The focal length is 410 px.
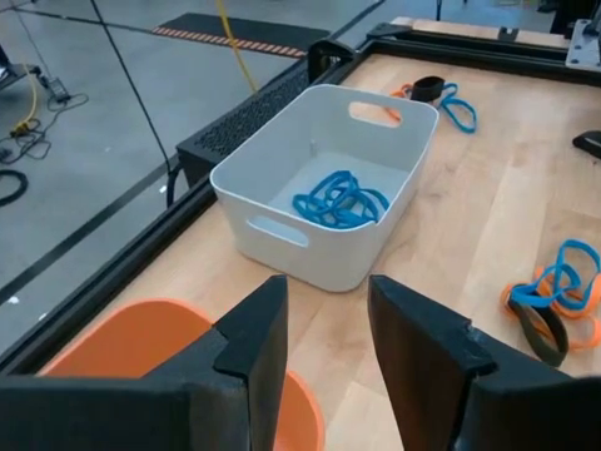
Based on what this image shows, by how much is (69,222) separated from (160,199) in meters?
0.40

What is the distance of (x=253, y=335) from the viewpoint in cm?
7.1

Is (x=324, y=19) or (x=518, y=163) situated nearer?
(x=518, y=163)

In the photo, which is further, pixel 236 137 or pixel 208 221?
pixel 236 137

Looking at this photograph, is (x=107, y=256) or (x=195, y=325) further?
(x=107, y=256)

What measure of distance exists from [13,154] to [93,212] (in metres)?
0.82

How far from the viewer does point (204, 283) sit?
350 millimetres

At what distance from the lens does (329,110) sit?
0.44 meters

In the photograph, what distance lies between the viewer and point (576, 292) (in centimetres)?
31.5

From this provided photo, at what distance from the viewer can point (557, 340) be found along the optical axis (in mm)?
283

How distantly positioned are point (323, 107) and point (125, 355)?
30.9 centimetres

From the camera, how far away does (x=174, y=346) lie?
0.849 feet

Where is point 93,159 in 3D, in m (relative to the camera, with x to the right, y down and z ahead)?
(-1.074, -0.340, 2.071)

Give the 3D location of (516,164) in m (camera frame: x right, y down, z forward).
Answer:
(0.234, -0.066, 0.443)

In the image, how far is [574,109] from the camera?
517mm

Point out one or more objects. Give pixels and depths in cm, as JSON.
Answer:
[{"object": "pale blue-grey tub", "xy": [319, 176], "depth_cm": 44.4}]

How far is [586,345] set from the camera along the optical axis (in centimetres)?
28.7

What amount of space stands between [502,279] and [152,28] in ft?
12.62
